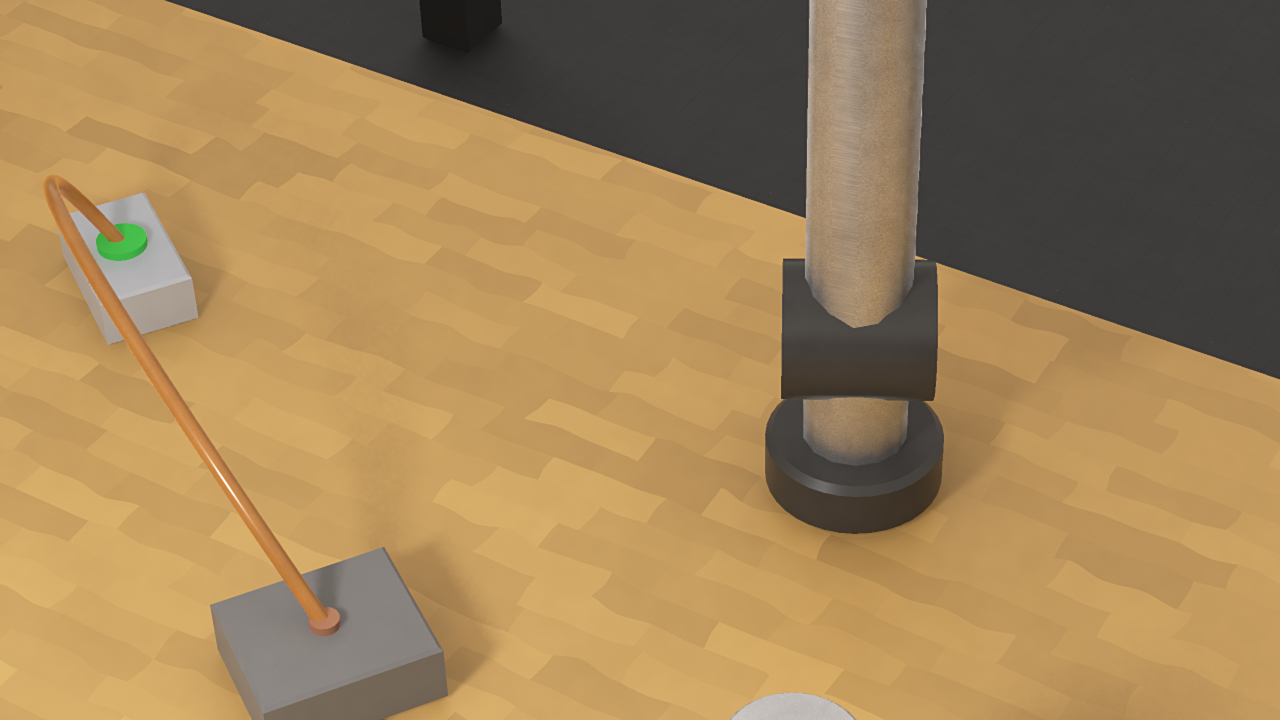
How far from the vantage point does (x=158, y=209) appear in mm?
1744

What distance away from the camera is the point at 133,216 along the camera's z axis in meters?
1.684

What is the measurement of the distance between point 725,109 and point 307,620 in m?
1.758

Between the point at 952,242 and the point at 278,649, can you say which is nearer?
the point at 278,649

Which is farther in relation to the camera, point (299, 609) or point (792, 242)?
point (792, 242)

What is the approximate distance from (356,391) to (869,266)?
0.344 meters

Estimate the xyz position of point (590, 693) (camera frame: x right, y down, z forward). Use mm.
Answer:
(-25, 169, 1429)

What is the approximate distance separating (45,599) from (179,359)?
199 mm

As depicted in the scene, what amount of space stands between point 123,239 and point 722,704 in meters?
0.486

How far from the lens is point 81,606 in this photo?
1.485m

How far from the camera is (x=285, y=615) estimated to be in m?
1.425

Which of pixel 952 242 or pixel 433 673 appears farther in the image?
pixel 952 242

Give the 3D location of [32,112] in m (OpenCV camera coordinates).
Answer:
(-0.393, -0.160, 1.826)

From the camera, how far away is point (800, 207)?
2974 mm

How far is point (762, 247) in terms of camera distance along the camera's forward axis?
170.1 centimetres

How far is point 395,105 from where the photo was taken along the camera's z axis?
1.822 meters

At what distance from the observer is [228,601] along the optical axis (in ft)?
4.702

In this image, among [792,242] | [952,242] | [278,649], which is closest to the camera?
[278,649]

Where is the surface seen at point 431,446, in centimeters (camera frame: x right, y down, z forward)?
(-11.6, 4.8, 157.3)

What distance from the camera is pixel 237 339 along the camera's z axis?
1648 mm

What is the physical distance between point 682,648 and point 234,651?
0.228m

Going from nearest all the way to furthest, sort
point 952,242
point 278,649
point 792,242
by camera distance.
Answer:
1. point 278,649
2. point 792,242
3. point 952,242

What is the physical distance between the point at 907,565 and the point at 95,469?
0.452 metres
